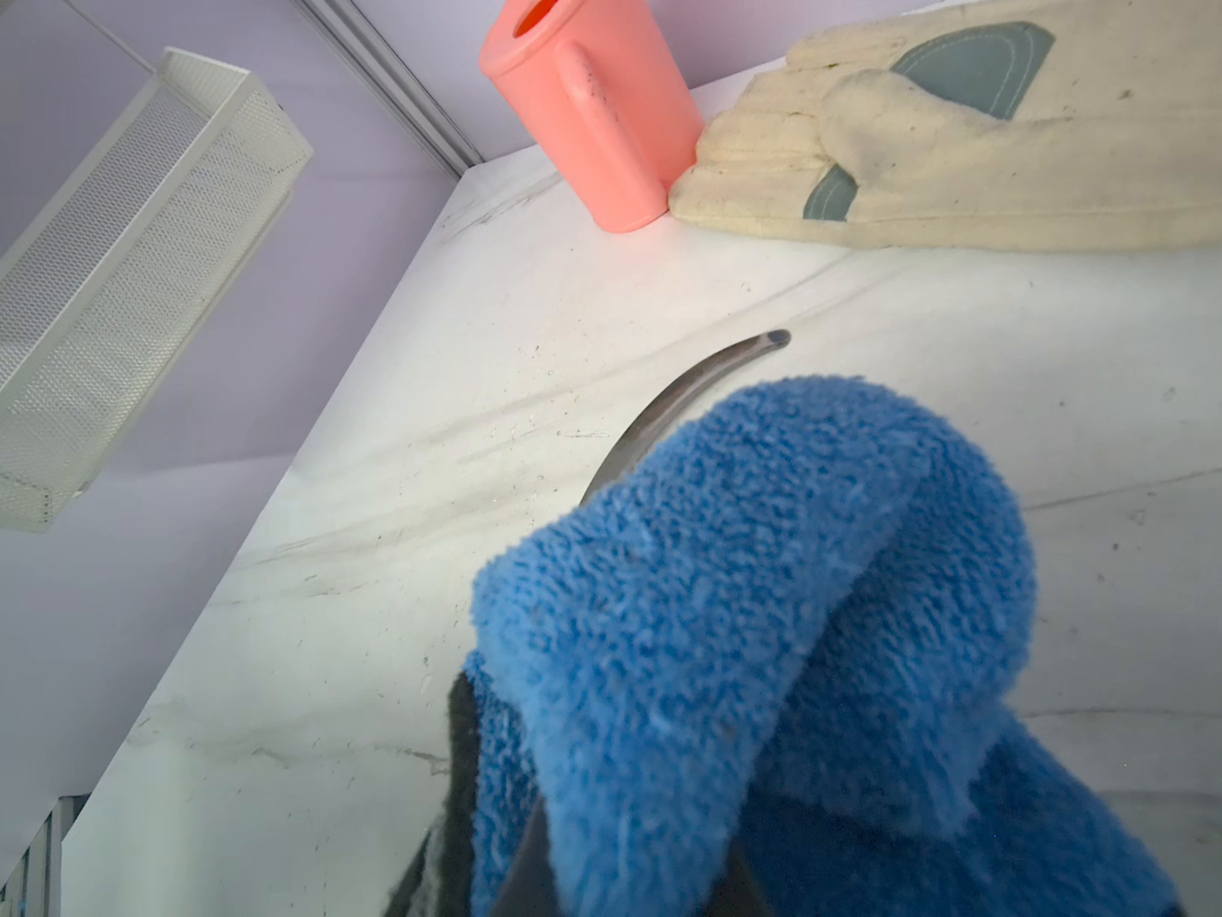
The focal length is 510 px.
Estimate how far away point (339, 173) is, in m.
0.547
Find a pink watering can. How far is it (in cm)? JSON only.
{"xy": [578, 59], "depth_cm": 24.9}
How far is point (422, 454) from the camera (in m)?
0.376
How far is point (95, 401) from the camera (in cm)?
34.9
